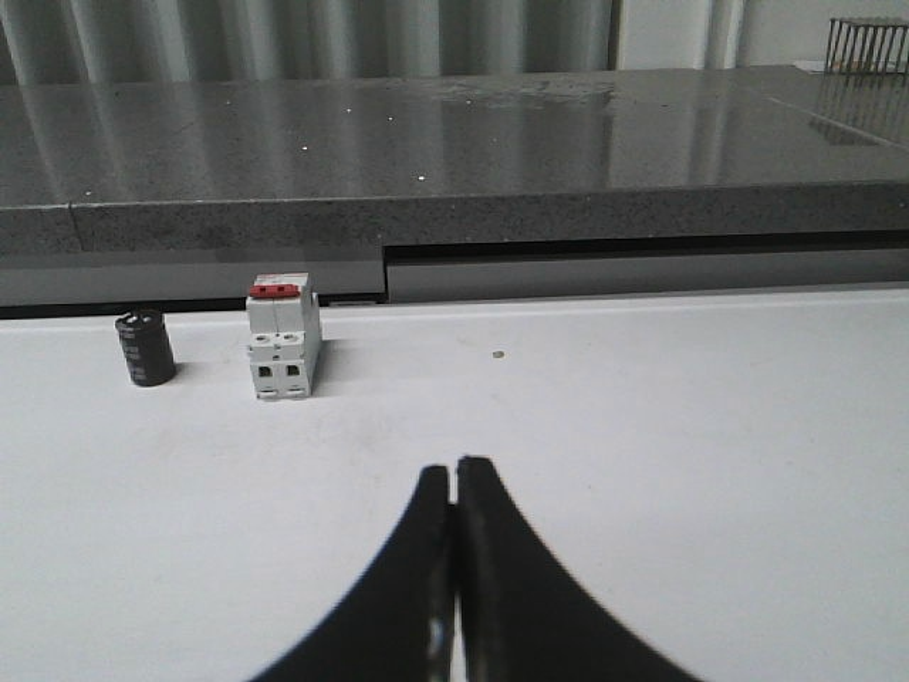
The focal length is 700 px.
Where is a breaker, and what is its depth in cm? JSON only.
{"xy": [281, 301], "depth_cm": 44.9}
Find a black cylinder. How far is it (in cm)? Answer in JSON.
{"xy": [144, 340], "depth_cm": 46.5}
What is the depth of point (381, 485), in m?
0.393
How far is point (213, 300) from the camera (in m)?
0.577
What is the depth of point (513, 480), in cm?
39.1
